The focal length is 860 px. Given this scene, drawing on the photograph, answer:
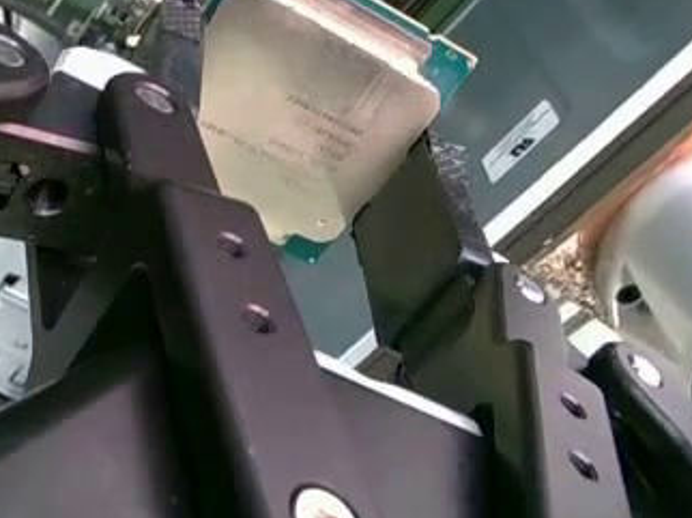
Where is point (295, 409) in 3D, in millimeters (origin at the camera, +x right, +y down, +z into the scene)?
(-4, 12, 72)

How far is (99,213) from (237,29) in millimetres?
46

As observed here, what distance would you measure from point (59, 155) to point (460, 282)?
6.2cm

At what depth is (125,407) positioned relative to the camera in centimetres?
7.2

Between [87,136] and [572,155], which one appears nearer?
[87,136]

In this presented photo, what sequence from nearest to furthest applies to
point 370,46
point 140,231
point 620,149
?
1. point 140,231
2. point 370,46
3. point 620,149

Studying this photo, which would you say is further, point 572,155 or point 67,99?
point 572,155

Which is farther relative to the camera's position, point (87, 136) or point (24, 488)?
point (87, 136)

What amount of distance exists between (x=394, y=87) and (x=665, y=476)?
0.07 m

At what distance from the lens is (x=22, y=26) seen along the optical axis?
0.37m

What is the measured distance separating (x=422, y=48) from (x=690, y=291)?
0.32m

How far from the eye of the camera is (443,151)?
0.15 m

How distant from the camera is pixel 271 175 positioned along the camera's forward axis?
151mm

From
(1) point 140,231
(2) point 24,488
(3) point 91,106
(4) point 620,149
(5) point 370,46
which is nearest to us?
(2) point 24,488

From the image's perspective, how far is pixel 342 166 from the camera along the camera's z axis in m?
0.15

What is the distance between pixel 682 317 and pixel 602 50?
190 millimetres

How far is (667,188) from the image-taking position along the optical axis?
44.4 centimetres

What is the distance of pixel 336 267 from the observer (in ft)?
1.11

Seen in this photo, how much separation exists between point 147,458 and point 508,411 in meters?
0.04

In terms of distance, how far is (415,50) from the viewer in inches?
5.59

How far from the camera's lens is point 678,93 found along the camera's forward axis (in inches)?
9.34

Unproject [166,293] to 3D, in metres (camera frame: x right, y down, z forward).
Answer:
(-0.017, 0.003, 0.080)

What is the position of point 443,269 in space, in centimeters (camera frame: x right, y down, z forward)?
(1.4, 0.1, 13.3)
